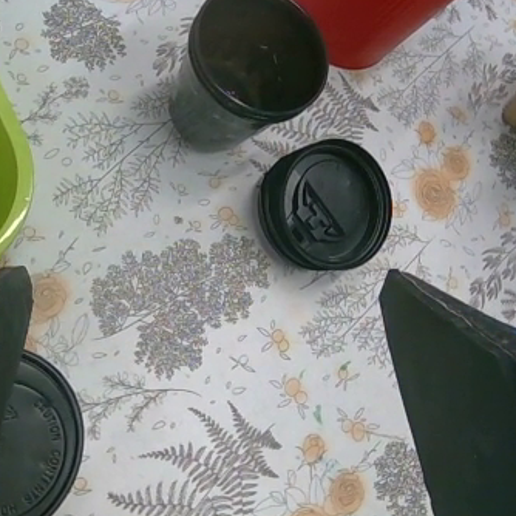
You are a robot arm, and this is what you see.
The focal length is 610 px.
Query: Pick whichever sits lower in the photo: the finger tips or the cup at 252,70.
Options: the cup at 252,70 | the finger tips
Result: the finger tips
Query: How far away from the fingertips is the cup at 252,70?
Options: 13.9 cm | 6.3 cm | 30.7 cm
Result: 30.7 cm
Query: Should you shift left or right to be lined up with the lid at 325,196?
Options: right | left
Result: right
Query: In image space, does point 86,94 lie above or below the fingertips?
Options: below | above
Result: above
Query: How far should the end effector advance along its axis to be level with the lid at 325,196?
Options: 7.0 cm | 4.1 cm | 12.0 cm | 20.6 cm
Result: 20.6 cm
